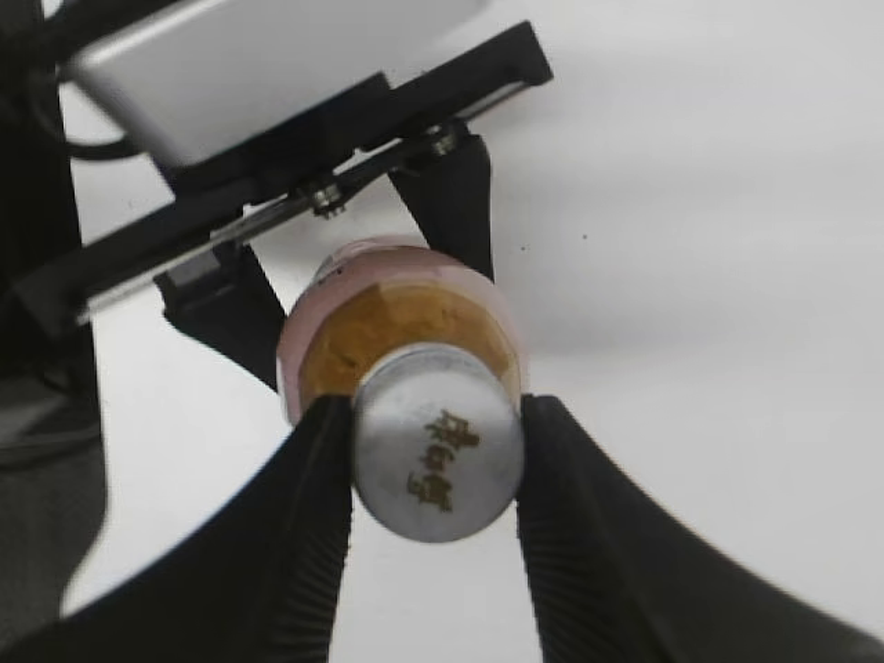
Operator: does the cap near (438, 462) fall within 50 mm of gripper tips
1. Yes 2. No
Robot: 1
